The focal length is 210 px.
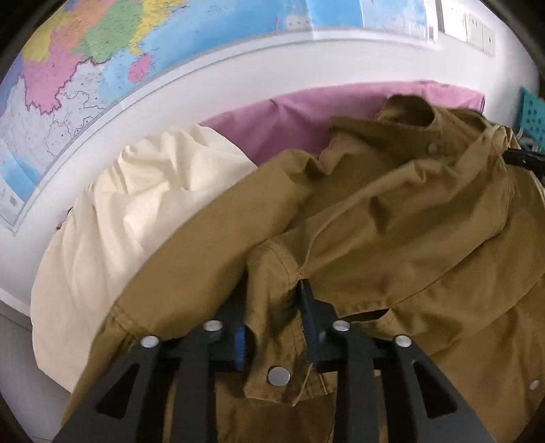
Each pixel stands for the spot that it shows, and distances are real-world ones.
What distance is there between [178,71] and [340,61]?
0.203 metres

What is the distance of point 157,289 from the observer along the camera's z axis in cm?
9.0

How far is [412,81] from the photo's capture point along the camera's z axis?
0.709 ft

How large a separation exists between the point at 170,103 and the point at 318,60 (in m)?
0.190

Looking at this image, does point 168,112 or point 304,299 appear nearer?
point 304,299

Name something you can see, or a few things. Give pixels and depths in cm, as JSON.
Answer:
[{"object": "cream garment", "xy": [143, 204], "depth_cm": 12.6}, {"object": "pink bed cover", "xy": [290, 115], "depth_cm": 23.1}, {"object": "large mustard-brown jacket", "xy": [391, 218], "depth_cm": 13.8}]

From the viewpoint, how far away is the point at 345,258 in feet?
0.426

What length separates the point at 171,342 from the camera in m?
0.068

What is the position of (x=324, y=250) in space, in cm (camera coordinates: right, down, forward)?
(3.2, 1.0, 12.7)

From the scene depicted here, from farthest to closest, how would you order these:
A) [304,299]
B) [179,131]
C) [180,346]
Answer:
[179,131] > [304,299] > [180,346]

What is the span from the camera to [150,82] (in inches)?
6.43

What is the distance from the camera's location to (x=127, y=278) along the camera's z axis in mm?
92

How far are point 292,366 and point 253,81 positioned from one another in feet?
0.907

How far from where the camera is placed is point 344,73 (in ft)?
0.684

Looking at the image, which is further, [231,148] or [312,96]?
[312,96]

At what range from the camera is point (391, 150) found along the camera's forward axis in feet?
0.571

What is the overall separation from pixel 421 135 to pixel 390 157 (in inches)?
1.65

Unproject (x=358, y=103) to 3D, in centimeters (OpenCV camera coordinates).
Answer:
(12.0, -18.4, 23.4)
